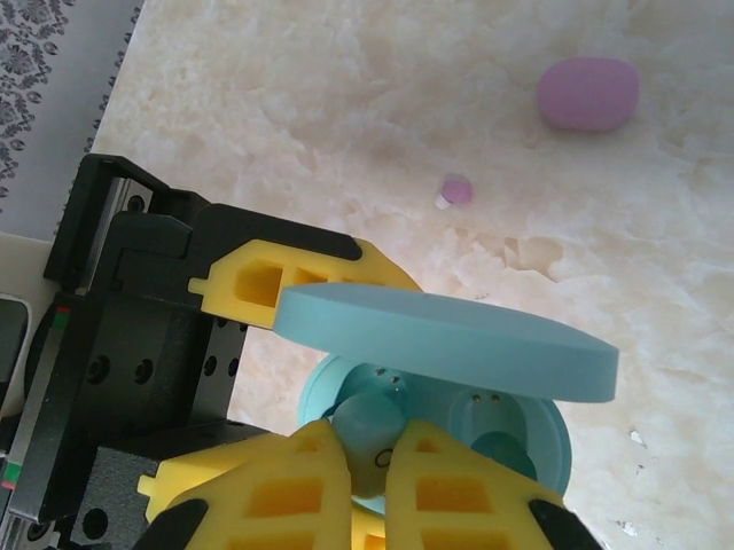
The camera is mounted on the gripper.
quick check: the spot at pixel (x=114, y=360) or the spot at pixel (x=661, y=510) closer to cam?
spot at pixel (x=114, y=360)
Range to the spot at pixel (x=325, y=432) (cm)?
8.6
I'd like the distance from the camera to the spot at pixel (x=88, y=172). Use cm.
11.2
